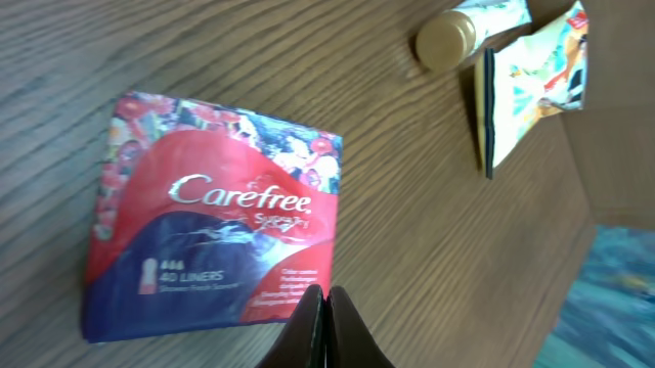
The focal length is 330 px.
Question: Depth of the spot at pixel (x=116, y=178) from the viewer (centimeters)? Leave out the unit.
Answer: 15

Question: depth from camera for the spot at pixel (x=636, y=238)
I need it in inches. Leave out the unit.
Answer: 21

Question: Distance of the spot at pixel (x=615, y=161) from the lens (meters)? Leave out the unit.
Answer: 0.48

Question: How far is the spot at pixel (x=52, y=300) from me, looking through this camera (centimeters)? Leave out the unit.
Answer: 18

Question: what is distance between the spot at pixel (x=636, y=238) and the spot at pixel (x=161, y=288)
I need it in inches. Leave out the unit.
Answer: 27

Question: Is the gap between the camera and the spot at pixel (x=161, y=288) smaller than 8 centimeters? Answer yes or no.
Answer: no

